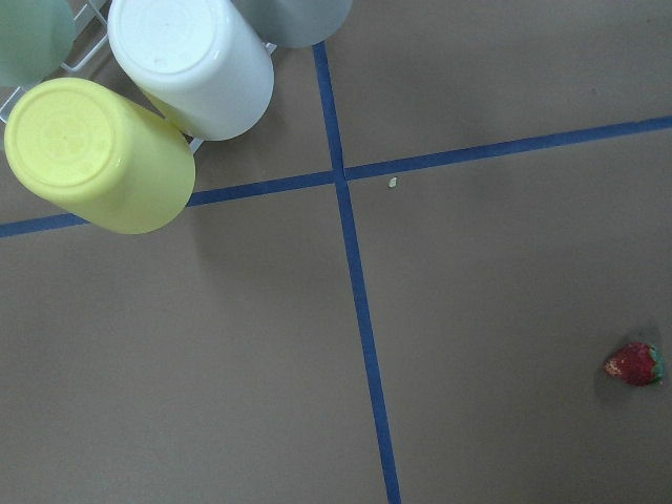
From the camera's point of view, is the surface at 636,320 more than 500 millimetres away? no
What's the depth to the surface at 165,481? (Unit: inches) ~14.5 inches
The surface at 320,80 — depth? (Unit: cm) ~37.6 centimetres
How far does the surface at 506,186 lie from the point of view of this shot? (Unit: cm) ~37.5 centimetres
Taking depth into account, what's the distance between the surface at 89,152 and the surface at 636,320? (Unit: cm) ~38.6 centimetres
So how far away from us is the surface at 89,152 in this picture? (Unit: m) ~0.217 metres
